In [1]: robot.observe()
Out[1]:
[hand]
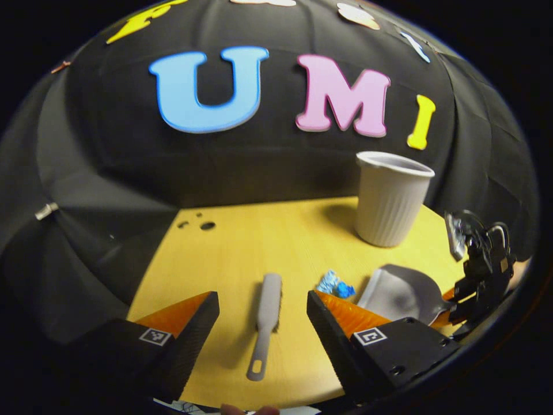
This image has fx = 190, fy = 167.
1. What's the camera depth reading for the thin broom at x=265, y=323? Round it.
23 centimetres
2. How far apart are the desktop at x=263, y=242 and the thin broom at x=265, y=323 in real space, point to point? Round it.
28 centimetres
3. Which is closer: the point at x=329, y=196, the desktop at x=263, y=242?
The desktop at x=263, y=242
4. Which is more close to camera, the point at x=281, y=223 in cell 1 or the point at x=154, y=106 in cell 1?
The point at x=154, y=106 in cell 1
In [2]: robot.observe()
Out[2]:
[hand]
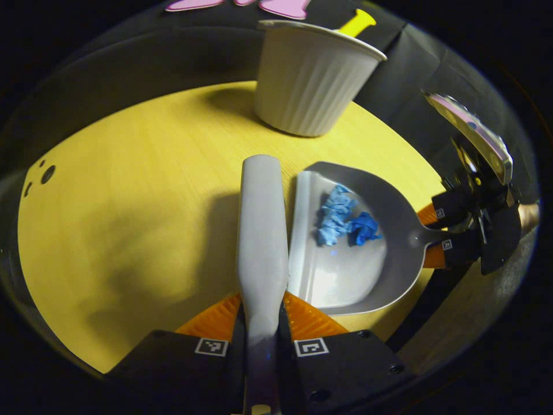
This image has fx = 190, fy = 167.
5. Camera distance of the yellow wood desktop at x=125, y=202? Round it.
18 centimetres
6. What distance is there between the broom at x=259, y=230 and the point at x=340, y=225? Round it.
13 centimetres
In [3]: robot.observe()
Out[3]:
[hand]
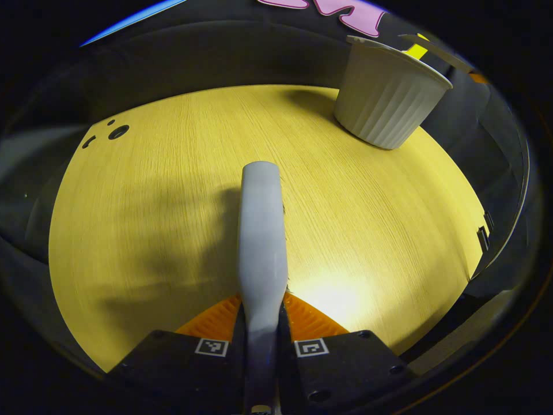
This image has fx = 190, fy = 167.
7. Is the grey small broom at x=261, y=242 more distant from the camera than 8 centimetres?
Yes
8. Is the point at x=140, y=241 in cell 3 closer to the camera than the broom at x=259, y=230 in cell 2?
No
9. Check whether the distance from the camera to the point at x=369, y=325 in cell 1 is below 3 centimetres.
No
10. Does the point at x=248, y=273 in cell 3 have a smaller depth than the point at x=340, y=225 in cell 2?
Yes
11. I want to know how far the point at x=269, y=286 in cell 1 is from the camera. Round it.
31 centimetres
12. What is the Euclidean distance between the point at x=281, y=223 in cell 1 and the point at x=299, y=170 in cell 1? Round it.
20 centimetres
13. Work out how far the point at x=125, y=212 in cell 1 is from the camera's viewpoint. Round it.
48 centimetres
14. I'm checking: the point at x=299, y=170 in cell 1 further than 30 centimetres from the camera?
Yes
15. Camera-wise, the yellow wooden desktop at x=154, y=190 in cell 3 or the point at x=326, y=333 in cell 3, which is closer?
The point at x=326, y=333 in cell 3
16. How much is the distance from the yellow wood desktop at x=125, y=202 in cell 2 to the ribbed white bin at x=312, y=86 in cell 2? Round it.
32 centimetres
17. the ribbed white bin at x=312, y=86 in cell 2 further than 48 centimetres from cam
No
